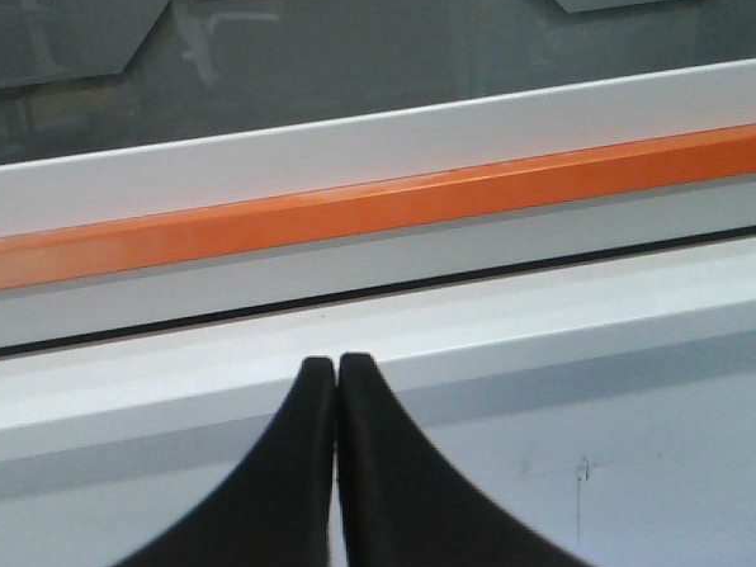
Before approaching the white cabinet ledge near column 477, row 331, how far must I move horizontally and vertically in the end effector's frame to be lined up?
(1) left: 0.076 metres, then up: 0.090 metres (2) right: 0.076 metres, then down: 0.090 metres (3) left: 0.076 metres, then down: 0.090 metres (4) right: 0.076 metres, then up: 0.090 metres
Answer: 2
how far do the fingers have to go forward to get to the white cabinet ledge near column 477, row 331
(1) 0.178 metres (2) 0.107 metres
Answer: 1
